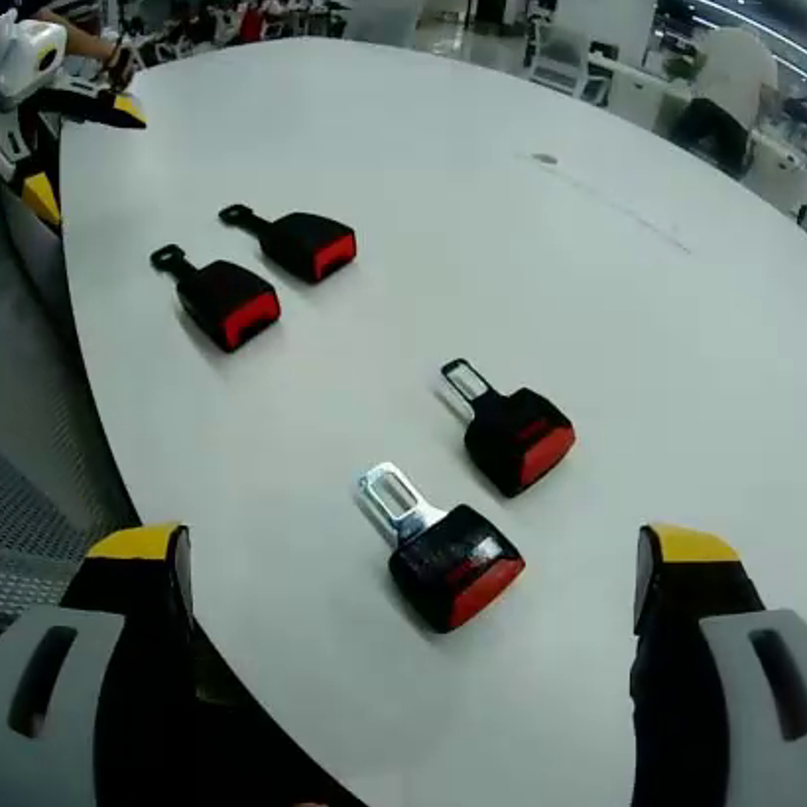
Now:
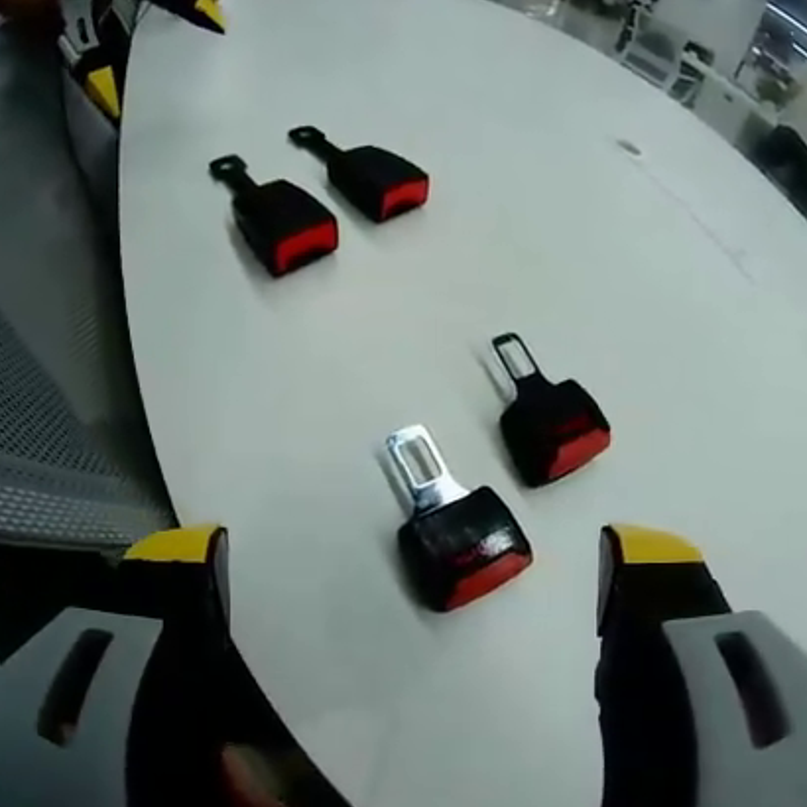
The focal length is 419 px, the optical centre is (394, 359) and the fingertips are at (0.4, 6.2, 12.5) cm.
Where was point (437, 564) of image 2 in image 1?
[430, 585]
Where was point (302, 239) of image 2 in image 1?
[246, 312]
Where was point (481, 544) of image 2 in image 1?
[468, 558]
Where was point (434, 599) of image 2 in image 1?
[435, 620]
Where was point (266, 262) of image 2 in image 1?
[217, 340]
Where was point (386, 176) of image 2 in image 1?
[315, 238]
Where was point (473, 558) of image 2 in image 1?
[464, 573]
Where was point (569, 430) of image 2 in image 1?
[530, 434]
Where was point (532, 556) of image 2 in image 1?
[522, 560]
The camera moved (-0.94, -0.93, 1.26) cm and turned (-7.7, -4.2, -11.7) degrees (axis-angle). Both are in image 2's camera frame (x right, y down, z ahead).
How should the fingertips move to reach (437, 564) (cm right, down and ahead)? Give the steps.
Same point in image 1: (430, 585)
Lens distortion: too large to triangulate
Estimated depth ≈ 16.7 cm
Right of the camera ≈ 1.9 cm
Down from the camera ≈ 9.0 cm
From the fingertips = (right, down, depth) - fingertips = (1.9, 9.0, 16.7) - (0.4, 6.2, 12.5) = (1.5, 2.8, 4.2) cm
Would closing now pinch that exact spot? no
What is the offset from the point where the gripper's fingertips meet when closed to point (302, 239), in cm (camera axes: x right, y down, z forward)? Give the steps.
Same point in image 1: (246, 312)
Lens distortion: too large to triangulate
Estimated depth ≈ 25.3 cm
Right of the camera ≈ -5.8 cm
Down from the camera ≈ -7.6 cm
From the fingertips = (right, down, depth) - fingertips = (-5.8, -7.6, 25.3) - (0.4, 6.2, 12.5) = (-6.2, -13.8, 12.8) cm
Would closing now pinch that exact spot? no
